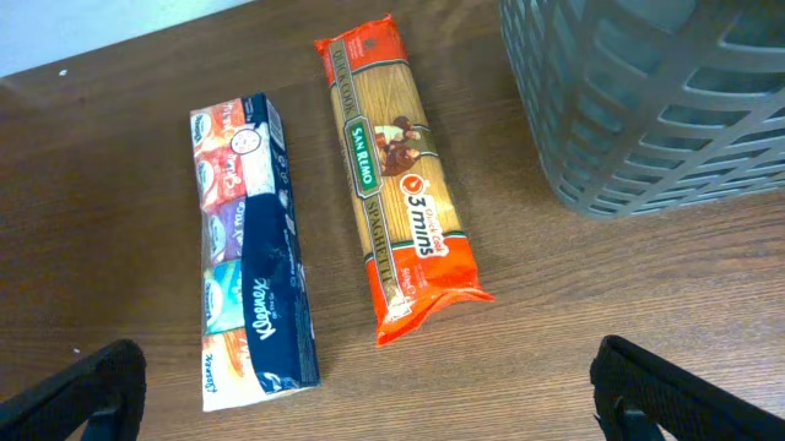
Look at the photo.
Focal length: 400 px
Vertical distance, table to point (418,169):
33 mm
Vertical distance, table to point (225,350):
58 mm
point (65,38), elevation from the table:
26 mm
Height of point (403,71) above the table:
29 mm
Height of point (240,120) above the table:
57 mm
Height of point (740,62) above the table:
224 mm
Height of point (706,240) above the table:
0 mm
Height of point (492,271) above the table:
0 mm
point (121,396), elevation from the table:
254 mm
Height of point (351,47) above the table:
35 mm
